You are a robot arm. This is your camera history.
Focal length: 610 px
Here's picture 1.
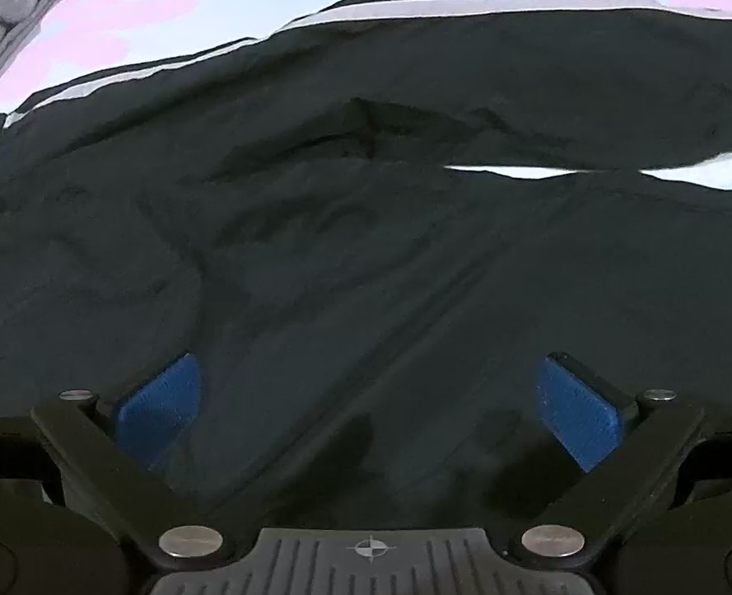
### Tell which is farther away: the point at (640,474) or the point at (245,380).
The point at (245,380) is more distant.

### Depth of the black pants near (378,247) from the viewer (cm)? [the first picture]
That's 32.3 cm.

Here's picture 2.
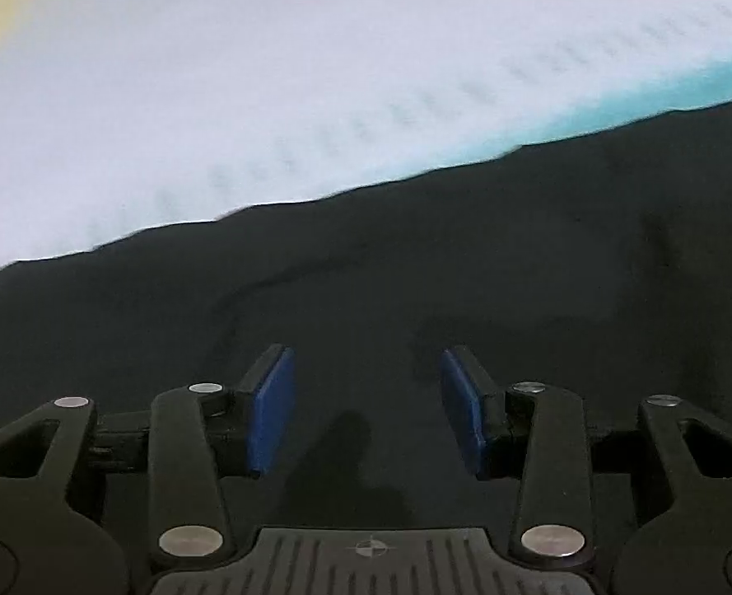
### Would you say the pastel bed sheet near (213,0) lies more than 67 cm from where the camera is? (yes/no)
No.

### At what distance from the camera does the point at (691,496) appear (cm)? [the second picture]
Roughly 6.9 cm.

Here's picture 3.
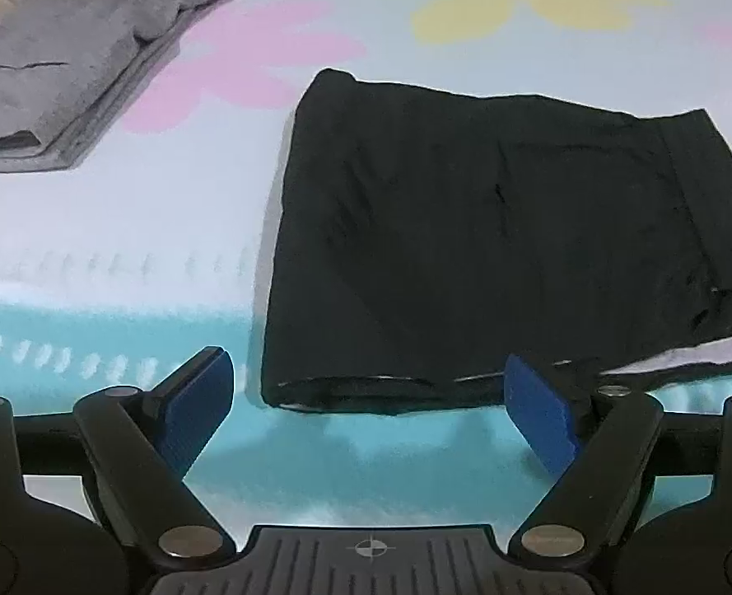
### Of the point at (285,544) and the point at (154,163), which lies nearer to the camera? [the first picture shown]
The closer one is the point at (285,544).

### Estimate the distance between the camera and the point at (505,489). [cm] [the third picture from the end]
Roughly 25.1 cm.

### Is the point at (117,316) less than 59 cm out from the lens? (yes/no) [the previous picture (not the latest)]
Yes.

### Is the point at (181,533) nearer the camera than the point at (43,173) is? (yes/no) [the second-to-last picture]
Yes.

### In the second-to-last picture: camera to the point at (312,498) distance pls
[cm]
It's about 20.9 cm away.

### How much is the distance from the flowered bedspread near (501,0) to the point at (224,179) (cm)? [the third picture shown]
Estimated: 33.0 cm.

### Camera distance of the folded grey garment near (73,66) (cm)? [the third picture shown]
The depth is 46.3 cm.

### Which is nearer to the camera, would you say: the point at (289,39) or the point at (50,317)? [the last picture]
The point at (50,317), by the look of it.

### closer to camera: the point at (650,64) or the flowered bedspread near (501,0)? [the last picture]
Should be the point at (650,64).

